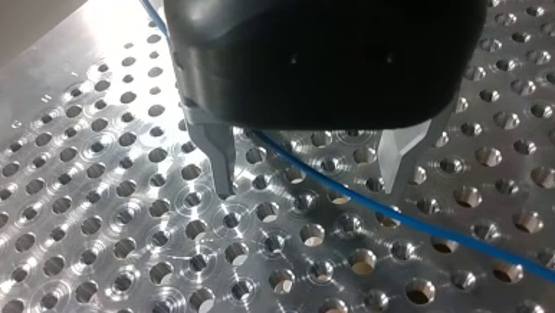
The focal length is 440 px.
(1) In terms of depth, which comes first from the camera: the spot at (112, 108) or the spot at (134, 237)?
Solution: The spot at (134, 237)
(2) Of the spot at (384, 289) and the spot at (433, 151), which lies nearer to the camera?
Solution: The spot at (384, 289)
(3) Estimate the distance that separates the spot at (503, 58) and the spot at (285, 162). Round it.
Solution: 11 cm
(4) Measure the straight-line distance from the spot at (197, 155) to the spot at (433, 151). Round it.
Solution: 10 cm
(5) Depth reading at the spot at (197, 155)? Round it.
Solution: 19 cm
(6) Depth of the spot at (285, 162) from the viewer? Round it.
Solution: 18 cm
